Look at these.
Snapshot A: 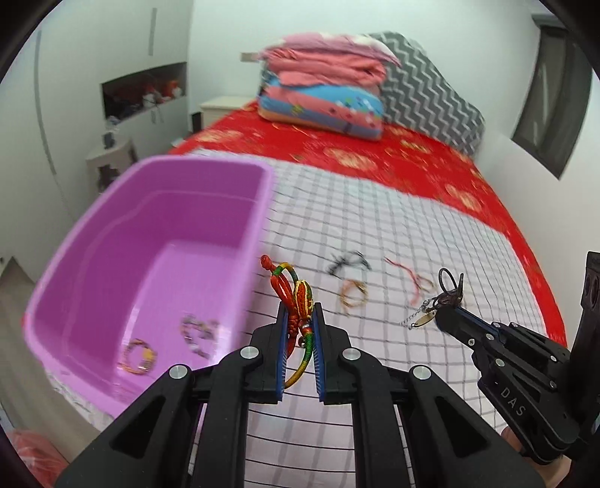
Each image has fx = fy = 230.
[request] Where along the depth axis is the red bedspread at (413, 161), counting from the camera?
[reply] 101.1 centimetres
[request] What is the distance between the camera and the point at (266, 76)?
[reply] 139.8 centimetres
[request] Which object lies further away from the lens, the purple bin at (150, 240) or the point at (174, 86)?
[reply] the point at (174, 86)
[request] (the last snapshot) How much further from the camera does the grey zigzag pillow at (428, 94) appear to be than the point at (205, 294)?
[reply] 83.9 centimetres
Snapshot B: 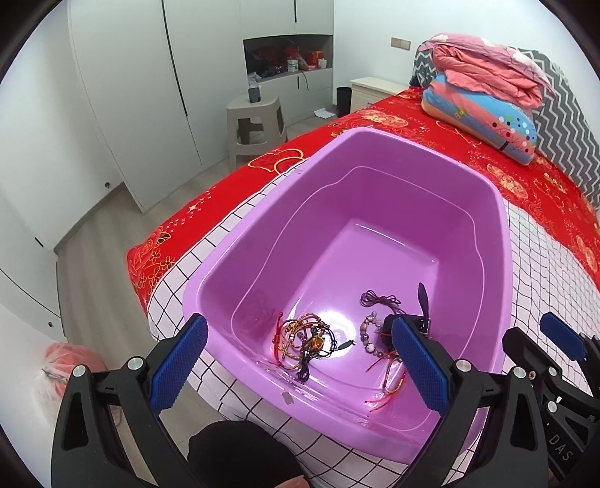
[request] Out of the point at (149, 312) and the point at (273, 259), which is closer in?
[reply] the point at (273, 259)
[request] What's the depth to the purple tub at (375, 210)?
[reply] 40.3 centimetres
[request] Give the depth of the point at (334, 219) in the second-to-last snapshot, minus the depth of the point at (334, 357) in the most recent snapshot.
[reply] 27.2 centimetres
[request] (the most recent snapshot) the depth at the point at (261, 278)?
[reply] 24.5 centimetres
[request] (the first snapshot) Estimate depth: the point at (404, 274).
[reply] 48.0 centimetres
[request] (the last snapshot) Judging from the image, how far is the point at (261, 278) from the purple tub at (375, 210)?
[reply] 26.1 centimetres
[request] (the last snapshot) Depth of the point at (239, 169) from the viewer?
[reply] 56.9 centimetres
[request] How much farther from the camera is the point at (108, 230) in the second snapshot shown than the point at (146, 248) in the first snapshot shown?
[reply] 84.6 centimetres
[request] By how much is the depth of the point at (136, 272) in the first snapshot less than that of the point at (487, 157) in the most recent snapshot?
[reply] 34.4 centimetres
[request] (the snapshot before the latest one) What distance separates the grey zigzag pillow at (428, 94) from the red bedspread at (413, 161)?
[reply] 81.7 centimetres
